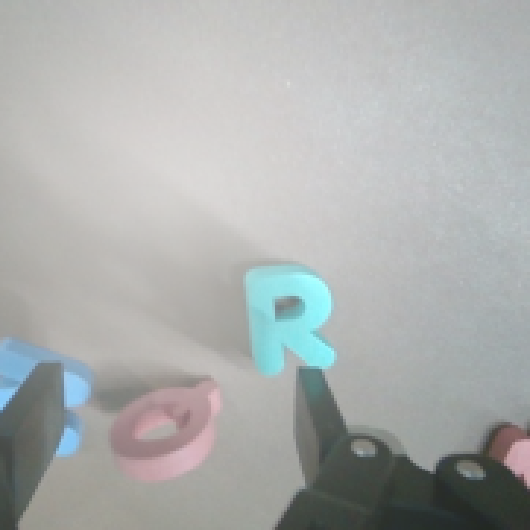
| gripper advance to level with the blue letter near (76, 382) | 0.5 centimetres. |
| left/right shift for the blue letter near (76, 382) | Left: 3.2 centimetres. |
